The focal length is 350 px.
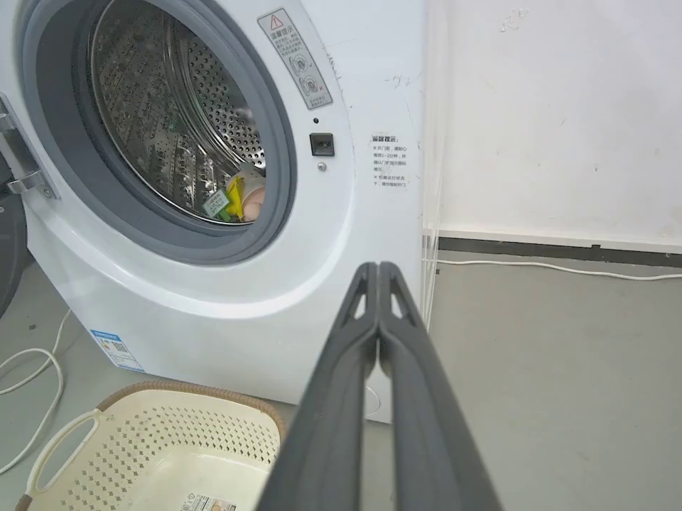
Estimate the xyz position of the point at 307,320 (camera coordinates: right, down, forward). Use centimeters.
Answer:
(-4.3, 8.4, 45.8)

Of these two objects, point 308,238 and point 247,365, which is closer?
point 308,238

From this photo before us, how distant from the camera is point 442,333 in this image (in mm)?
730

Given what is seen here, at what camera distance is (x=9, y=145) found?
0.453 m

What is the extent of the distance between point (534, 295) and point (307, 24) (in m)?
0.750

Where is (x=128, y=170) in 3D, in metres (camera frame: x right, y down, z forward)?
(-0.316, -0.128, 0.536)

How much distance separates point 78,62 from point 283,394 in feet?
1.803

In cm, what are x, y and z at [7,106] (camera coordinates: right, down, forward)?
(-40.1, -17.9, 42.5)

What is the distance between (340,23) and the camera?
0.252 m

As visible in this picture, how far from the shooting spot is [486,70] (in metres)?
0.684

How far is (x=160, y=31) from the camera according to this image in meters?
0.505

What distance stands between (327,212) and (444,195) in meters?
0.573

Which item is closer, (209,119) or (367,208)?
(367,208)

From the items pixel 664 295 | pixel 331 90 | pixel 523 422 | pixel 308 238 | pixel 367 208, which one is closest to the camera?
pixel 331 90

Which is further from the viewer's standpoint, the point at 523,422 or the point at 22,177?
the point at 523,422

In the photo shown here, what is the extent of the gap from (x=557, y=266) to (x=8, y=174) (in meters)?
1.045

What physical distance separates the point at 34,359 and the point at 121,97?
0.691 meters

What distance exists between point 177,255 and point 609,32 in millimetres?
844

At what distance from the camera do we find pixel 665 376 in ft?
1.875

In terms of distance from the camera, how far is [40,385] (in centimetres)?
76.4

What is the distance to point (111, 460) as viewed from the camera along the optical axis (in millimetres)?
527

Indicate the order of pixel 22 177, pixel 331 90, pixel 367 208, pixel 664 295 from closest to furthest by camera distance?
pixel 331 90, pixel 367 208, pixel 22 177, pixel 664 295

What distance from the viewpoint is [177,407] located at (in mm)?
549
